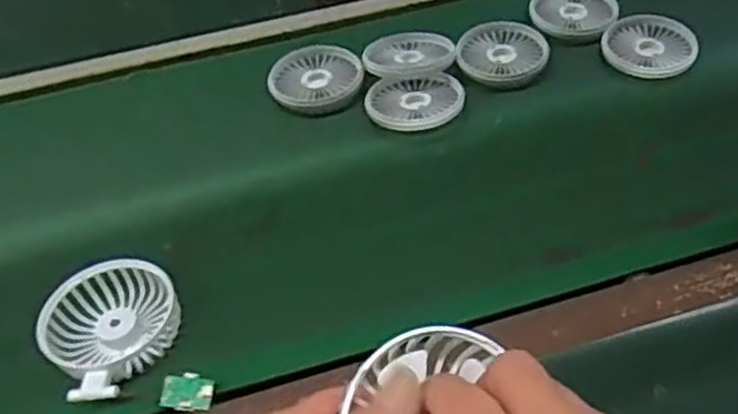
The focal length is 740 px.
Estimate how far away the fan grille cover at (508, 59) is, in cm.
72.1
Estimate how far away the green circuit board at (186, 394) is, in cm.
49.5
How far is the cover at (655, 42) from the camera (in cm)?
72.7
